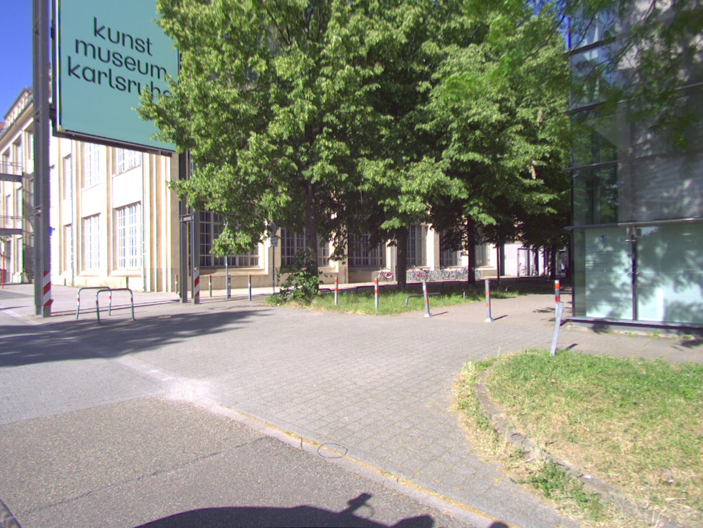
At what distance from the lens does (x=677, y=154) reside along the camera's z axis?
295 inches

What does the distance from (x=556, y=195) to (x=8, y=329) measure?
18704mm

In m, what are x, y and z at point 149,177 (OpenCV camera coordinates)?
(-9.94, -4.12, 20.81)

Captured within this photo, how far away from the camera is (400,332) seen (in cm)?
882

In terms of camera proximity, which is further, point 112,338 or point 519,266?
point 519,266

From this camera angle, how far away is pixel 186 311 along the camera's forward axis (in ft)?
44.8

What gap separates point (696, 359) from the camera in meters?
5.93

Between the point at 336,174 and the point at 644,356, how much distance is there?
7706mm

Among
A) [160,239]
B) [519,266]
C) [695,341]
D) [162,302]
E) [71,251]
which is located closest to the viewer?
[695,341]

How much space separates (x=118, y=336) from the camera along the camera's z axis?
923 cm

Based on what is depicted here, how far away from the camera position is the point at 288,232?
1891 centimetres

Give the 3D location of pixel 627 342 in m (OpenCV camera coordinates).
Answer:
(4.27, 1.19, 7.18)

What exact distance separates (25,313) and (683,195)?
1789 cm

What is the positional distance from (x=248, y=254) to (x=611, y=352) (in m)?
9.20

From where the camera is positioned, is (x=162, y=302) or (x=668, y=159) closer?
(x=668, y=159)

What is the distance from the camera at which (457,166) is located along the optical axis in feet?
49.1

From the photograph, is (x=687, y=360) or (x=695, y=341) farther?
(x=695, y=341)

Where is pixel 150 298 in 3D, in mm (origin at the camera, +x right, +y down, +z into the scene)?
(-9139, 1511, 19339)

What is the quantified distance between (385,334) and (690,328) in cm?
490

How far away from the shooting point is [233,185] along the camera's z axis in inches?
421

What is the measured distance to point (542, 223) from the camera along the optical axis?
75.8 feet

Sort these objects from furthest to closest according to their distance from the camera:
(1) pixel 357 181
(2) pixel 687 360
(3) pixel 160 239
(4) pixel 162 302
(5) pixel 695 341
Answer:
(3) pixel 160 239 → (4) pixel 162 302 → (1) pixel 357 181 → (5) pixel 695 341 → (2) pixel 687 360

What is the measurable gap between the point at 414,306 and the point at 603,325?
19.9 feet
